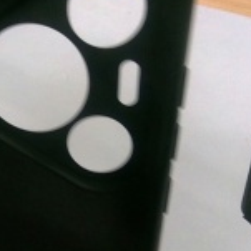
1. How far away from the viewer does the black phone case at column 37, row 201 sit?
8.2 centimeters
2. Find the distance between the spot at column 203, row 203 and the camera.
24.1 centimeters
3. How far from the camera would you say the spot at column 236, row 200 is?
24.3 centimeters
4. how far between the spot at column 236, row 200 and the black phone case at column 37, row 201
18.5 centimeters
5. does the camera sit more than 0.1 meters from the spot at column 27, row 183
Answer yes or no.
no
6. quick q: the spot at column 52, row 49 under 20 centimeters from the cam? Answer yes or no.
no
